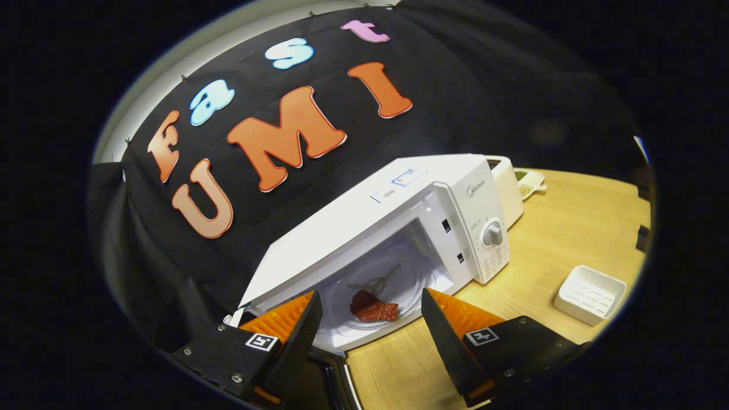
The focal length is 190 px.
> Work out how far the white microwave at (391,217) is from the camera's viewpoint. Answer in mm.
approx. 210 millimeters
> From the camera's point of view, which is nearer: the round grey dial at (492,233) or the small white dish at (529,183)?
the round grey dial
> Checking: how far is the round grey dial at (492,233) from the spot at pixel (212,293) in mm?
approx. 1097 millimeters
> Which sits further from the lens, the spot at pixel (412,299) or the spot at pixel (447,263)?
the spot at pixel (412,299)
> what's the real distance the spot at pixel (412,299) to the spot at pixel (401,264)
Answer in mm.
approx. 112 millimeters
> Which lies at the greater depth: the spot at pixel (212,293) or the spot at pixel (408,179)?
the spot at pixel (212,293)
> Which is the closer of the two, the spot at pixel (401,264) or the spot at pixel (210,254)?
the spot at pixel (401,264)
